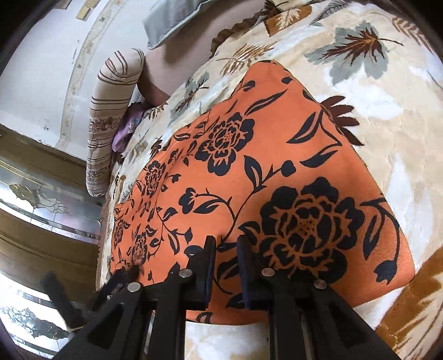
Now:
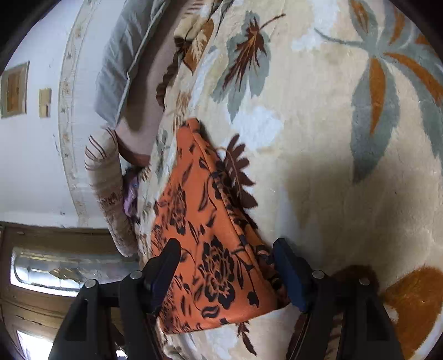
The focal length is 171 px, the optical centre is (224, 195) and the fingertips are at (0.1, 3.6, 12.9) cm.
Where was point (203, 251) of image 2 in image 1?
[270, 202]
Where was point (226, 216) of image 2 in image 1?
[357, 156]
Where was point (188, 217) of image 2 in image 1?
[250, 150]
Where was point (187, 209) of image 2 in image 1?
[250, 140]
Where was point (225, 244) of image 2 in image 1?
[349, 191]
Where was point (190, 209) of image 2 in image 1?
[262, 140]
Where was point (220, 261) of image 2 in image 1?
[320, 218]
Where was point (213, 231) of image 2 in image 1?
[321, 171]
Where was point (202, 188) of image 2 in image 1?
[307, 117]
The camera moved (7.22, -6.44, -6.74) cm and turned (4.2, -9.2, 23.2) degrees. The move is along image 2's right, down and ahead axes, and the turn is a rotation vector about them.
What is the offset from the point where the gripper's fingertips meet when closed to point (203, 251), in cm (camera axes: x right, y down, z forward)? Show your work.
In image 1: (270, 202)
Lens distortion: small
Without the rotation = (270, 202) rotated by (-4.2, 9.2, -23.2) degrees = (302, 189)
Parallax in x = 302 - 203 = 99 px
Pixels from centre = 302 - 224 = 78 px
Depth = (focal length * move right - pixels from centre * move ahead) / parallax = (171 * 7.22 - 78 * (-6.74)) / 99 = (1234.62 - (-525.72)) / 99 = 1760.34 / 99 = 17.8 cm
Right of the camera ≈ -2.3 cm
Down from the camera ≈ 6.2 cm
From the fingertips = (right, down, depth) - fingertips = (-2.3, 6.2, 17.8) - (0.1, 3.6, 12.9) = (-2.4, 2.6, 4.9) cm
If I closed now, would that point be between the fingertips? no
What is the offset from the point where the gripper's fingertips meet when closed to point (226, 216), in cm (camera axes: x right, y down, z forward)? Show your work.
In image 1: (357, 156)
Lens distortion: too large to triangulate
Depth ≈ 13.7 cm
Right of the camera = (x - centre x) * depth / focal length = (226 - 224) * 13.7 / 171 = 0.2 cm
Down from the camera = (y - centre y) * depth / focal length = (216 - 195) * 13.7 / 171 = 1.7 cm
From the fingertips = (right, down, depth) - fingertips = (0.2, 1.7, 13.7) - (0.1, 3.6, 12.9) = (0.1, -1.9, 0.8) cm
If I closed now, would that point be between the fingertips? maybe
